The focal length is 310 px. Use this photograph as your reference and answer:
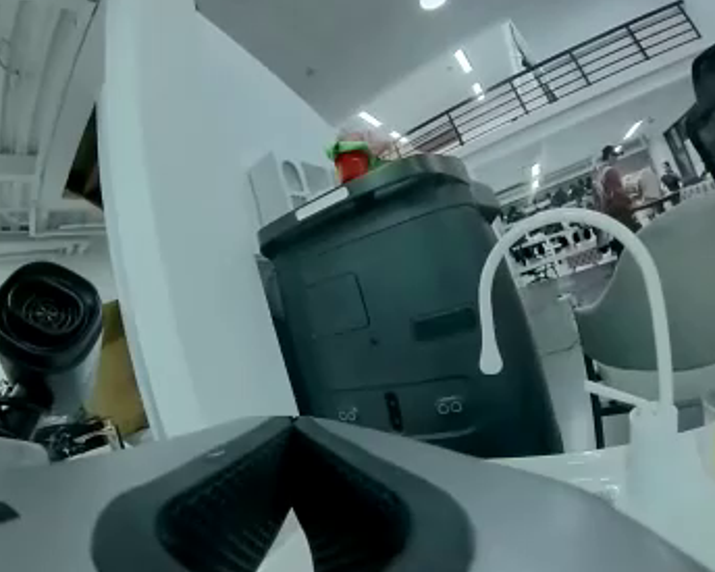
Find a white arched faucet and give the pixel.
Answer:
(655, 325)

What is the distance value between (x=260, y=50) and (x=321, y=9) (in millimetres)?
1210

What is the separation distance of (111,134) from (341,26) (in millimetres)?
5182

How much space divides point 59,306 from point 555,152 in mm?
6845

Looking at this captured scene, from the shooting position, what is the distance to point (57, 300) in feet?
0.449

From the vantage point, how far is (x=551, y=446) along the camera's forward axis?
0.619 meters

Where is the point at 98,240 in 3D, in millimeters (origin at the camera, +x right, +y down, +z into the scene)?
(-3275, -543, 3140)

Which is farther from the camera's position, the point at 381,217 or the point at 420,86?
the point at 420,86

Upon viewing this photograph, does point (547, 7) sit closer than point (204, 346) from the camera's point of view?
No

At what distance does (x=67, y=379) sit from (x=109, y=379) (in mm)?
1628

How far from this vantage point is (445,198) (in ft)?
2.020

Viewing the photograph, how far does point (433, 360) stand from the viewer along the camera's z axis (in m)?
0.624

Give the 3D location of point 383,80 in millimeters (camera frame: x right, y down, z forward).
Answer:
(641, -4078, 5575)

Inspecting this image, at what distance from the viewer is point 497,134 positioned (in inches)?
219.89

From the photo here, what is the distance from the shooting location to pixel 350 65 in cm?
498.9

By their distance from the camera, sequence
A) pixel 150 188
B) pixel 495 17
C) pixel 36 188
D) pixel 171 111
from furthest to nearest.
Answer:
pixel 495 17 → pixel 36 188 → pixel 171 111 → pixel 150 188

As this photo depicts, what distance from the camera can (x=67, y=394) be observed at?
144 mm

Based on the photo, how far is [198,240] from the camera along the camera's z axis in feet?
1.980
